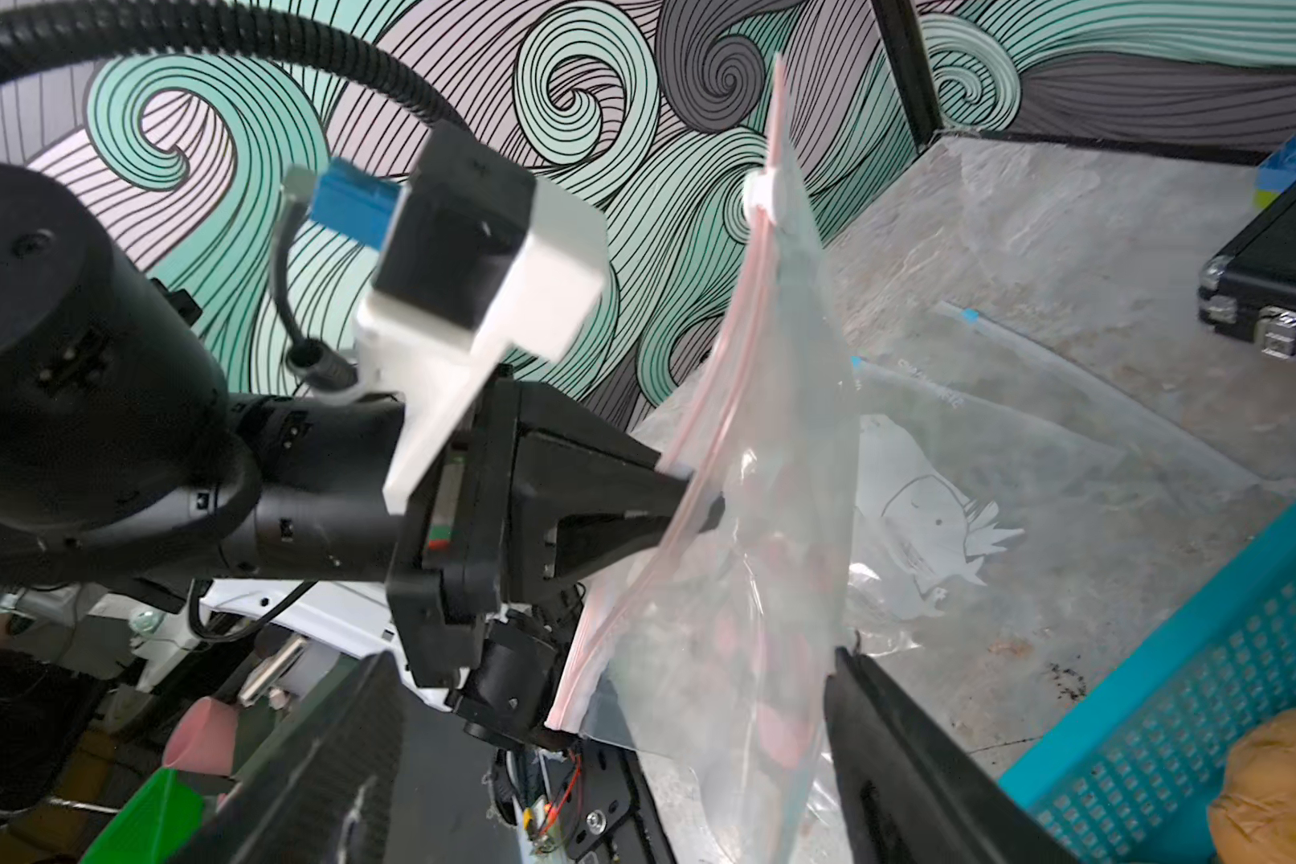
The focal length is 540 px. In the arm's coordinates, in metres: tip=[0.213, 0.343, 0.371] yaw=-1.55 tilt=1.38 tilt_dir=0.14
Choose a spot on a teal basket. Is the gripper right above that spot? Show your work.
Teal basket: at (1130, 805)
Where the gripper would land: below the image
Gap right in the image: about 0.093 m
Gap up in the image: about 0.040 m
Image right, in the arm's axes = (cos(yaw), sin(yaw)) = (cos(-1.55), sin(-1.55)) = (0.021, -1.000)
Image up, in the arm's axes = (-sin(yaw), cos(yaw)) = (1.000, 0.021)
Move = gap right * image right + gap up * image up = 0.093 * (0.021, -1.000) + 0.040 * (1.000, 0.021) = (0.042, -0.092) m
Goal = tip + move = (0.213, 0.343) + (0.042, -0.092) = (0.255, 0.251) m
Length of the move = sqrt(0.042^2 + (-0.092)^2) = 0.101 m
Lined up (within 0.02 m)? 0.101 >= 0.02, so no
